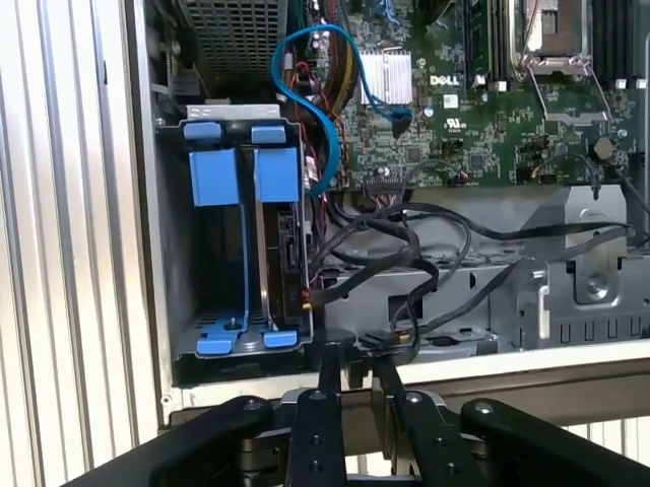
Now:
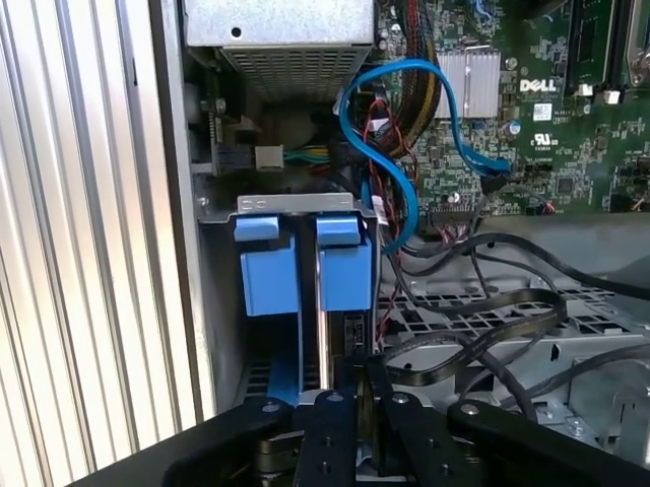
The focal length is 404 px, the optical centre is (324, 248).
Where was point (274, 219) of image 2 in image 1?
[217, 124]
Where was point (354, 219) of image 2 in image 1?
[282, 128]
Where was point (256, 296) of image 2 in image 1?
[202, 189]
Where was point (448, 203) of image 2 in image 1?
[379, 175]
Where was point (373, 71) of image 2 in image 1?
[297, 32]
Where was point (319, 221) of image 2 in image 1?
[253, 129]
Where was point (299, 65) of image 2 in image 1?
[237, 20]
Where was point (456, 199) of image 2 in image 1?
[386, 173]
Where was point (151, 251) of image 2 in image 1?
[114, 225]
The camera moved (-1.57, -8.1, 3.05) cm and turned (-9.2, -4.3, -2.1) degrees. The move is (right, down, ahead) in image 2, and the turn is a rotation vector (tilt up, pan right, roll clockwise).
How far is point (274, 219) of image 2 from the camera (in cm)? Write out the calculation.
Match in image 1: (217, 124)
Lens distortion: small
Without the rotation = (217, 124) rotated by (9.2, 4.3, 2.1) degrees = (249, 48)
Disparity in y = 48 - 219 = -171 px
Pixels from centre = 48 - 248 = -200 px
Depth = (focal length * move down - pixels from centre * move ahead) / disparity = (404 * (-8.1) - (-200) * 3.05) / (-171) = (-3272.4 - (-610)) / (-171) = -2662.4 / (-171) = 15.6 cm
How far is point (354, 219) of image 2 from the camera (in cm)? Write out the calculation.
Match in image 1: (282, 128)
Lens distortion: small
Without the rotation = (282, 128) rotated by (9.2, 4.3, 2.1) degrees = (317, 53)
Disparity in y = 53 - 219 = -166 px
Pixels from centre = 53 - 248 = -195 px
Depth = (focal length * move down - pixels from centre * move ahead) / disparity = (404 * (-8.1) - (-195) * 3.05) / (-166) = (-3272.4 - (-594.75)) / (-166) = -2677.65 / (-166) = 16.1 cm
